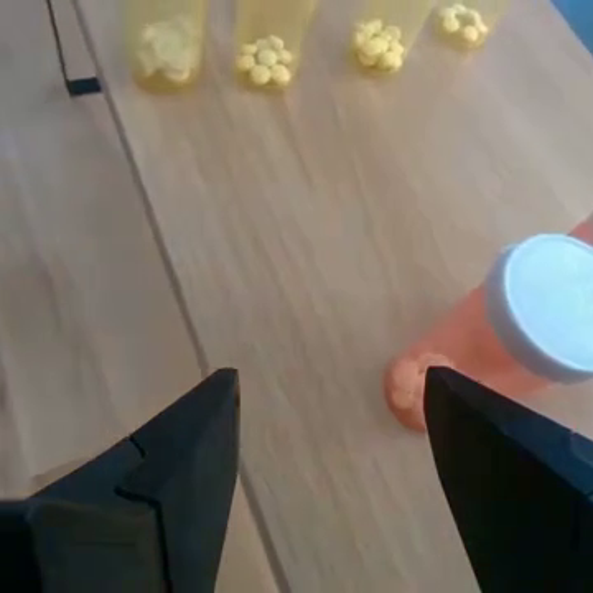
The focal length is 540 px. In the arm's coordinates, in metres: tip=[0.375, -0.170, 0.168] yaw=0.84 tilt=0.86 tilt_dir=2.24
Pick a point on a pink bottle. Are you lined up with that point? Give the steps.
Pink bottle: pixel (541, 330)
Going straight down, the gripper lands at: (310, 421)
Error right in the picture ≈ 0.026 m
Error up in the picture ≈ 0.002 m
Picture right, in the arm's axes = (cos(yaw), sin(yaw)) = (cos(0.84), sin(0.84)) = (0.667, 0.745)
Picture up, in the arm's axes = (-sin(yaw), cos(yaw)) = (-0.745, 0.667)
Move = error right × picture right + error up × picture up = 0.026 × (0.667, 0.745) + 0.002 × (-0.745, 0.667) = (0.016, 0.021) m
New position = tip + move = (0.375, -0.170) + (0.016, 0.021) = (0.391, -0.149) m
Distance to move = √(0.016² + 0.021²) = 0.026 m
Lined up (within 0.02 m)? 0.026 ≥ 0.02, so no
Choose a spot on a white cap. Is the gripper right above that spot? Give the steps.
White cap: pixel (564, 305)
Going straight down, the gripper lands at: (310, 421)
Error right in the picture ≈ 0.032 m
Error up in the picture ≈ 0.007 m
Picture right, in the arm's axes = (cos(yaw), sin(yaw)) = (cos(0.84), sin(0.84)) = (0.667, 0.745)
Picture up, in the arm's axes = (-sin(yaw), cos(yaw)) = (-0.745, 0.667)
Move = error right × picture right + error up × picture up = 0.032 × (0.667, 0.745) + 0.007 × (-0.745, 0.667) = (0.016, 0.029) m
New position = tip + move = (0.375, -0.170) + (0.016, 0.029) = (0.391, -0.141) m
Distance to move = √(0.016² + 0.029²) = 0.033 m
Lined up (within 0.02 m)? 0.033 ≥ 0.02, so no
